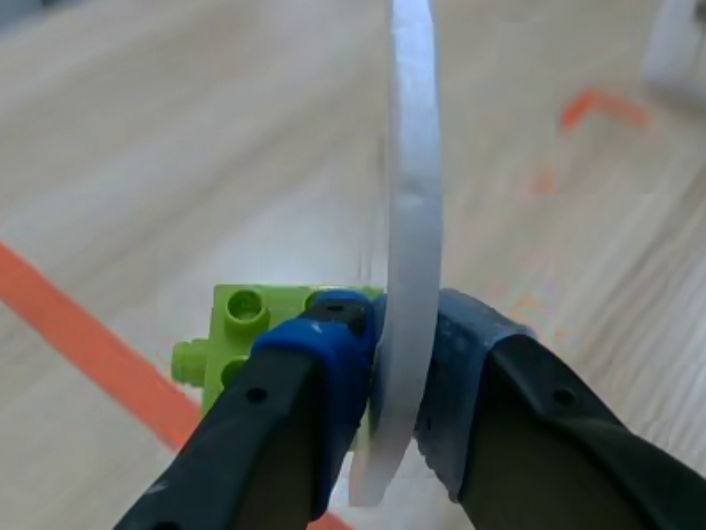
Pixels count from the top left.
Estimate the distance from the camera to point 137,196.
[A] 125 mm
[B] 207 mm
[C] 570 mm
[D] 343 mm
[D]

how about point 25,0, is it farther than 700 mm from the camera
[A] No
[B] Yes
[B]

How far are the lime-green studded block at 235,333 and point 25,0 from each other?
[A] 3754 mm
[B] 2476 mm
[C] 1633 mm
[D] 1077 mm
[C]

Could you estimate how far the lime-green studded block at 235,333 is from the camera?
[A] 81 mm
[B] 144 mm
[B]

